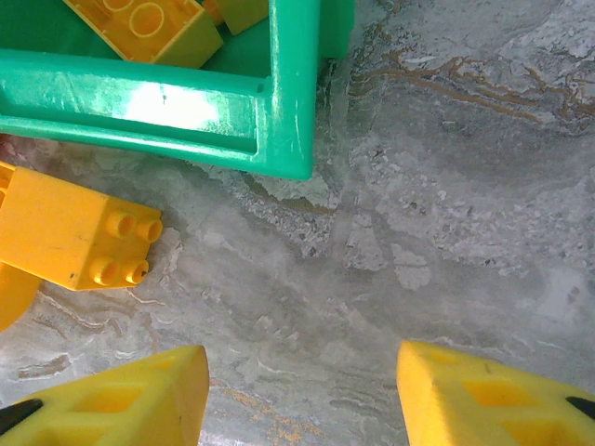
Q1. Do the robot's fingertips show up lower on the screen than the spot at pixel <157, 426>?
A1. No.

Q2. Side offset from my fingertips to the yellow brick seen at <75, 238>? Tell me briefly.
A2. Probably 7.1 cm to the left.

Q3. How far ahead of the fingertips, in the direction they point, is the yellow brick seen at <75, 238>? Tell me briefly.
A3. 3.2 cm more.

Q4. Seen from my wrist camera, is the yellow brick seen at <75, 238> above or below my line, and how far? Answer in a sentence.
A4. Move 1.9 cm up.

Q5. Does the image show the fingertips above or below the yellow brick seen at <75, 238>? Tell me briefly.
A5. In the image, the fingertips are below the yellow brick seen at <75, 238>.

